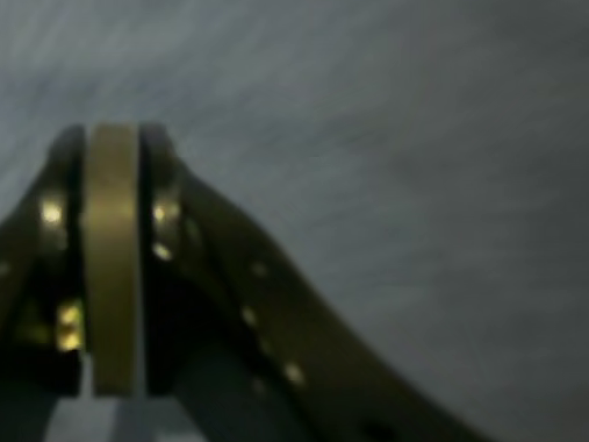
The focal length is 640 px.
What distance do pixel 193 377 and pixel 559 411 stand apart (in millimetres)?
108

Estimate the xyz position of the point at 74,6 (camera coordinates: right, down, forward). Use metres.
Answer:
(-0.063, -0.062, 0.175)

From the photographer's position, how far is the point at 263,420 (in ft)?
0.23

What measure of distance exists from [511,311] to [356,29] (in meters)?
0.08

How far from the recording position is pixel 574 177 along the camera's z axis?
6.87 inches

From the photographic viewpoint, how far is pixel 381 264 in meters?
0.17

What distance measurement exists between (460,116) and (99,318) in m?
0.12

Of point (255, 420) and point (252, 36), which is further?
point (252, 36)

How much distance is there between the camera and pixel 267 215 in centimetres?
16.8

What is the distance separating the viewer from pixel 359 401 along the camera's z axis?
6.5 cm

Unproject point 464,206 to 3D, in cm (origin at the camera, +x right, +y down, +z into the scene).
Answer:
(4.1, -0.4, 17.2)

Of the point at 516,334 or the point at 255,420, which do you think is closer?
the point at 255,420

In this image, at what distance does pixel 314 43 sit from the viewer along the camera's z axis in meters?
0.18

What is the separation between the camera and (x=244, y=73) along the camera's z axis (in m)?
0.17

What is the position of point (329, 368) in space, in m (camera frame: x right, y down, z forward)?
(0.003, 0.015, 0.068)

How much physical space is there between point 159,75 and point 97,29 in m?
0.02

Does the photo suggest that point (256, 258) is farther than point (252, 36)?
No

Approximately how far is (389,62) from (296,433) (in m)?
0.13

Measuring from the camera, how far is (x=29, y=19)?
174 mm

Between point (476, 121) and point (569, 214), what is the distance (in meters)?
0.03

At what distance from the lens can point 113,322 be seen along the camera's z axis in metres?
0.09
